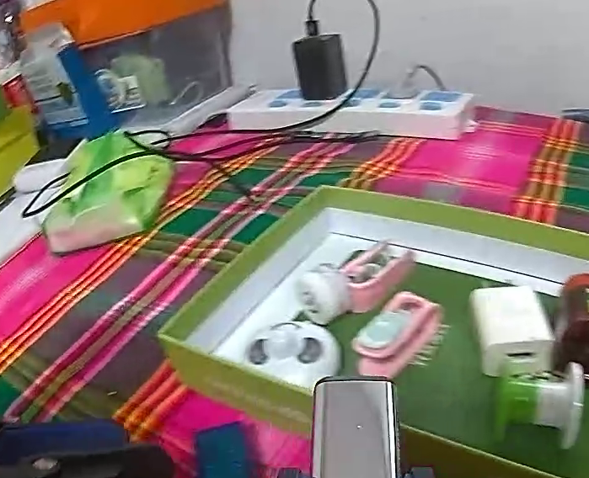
> Looking at this photo, what's the depth of point column 36, row 17?
Approx. 639 mm
> Say the depth of point column 445, row 190.
Approx. 357 mm
> which one is more distant point column 562, row 151 or point column 144, row 280
Point column 562, row 151
> i need the depth for point column 251, row 214
Approx. 381 mm
> Estimate how far point column 251, row 214 lies from point column 175, row 173 in the physical scene.
Approx. 145 mm
> Estimate how far from the lens point column 259, row 62 is.
Approx. 770 mm
> So how far away from us is point column 175, row 173 in this picture?
Approx. 491 mm
> Using depth, how far is point column 144, row 280 from point column 562, row 151?
Approx. 358 mm
